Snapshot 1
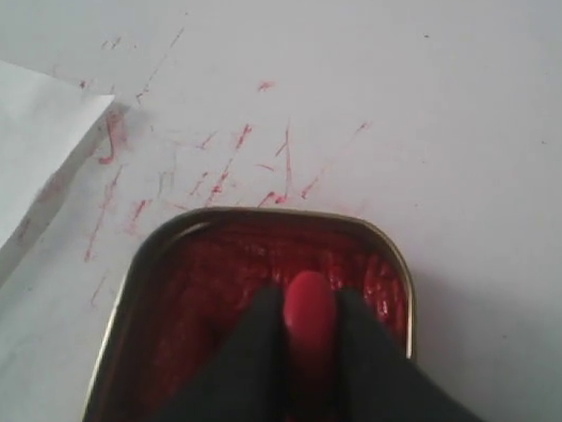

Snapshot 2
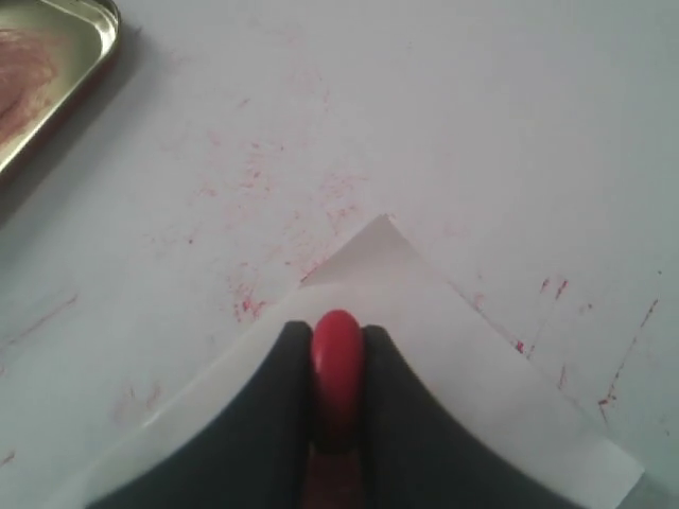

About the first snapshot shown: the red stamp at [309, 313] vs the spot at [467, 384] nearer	The red stamp at [309, 313]
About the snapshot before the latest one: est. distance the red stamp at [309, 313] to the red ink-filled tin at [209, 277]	2.4 inches
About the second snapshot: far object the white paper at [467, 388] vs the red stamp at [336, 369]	The white paper
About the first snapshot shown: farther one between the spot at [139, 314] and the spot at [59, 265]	The spot at [59, 265]
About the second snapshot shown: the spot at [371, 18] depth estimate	8.6 inches
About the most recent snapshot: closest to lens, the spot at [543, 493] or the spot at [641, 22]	The spot at [543, 493]
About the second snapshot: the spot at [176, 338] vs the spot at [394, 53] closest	The spot at [176, 338]
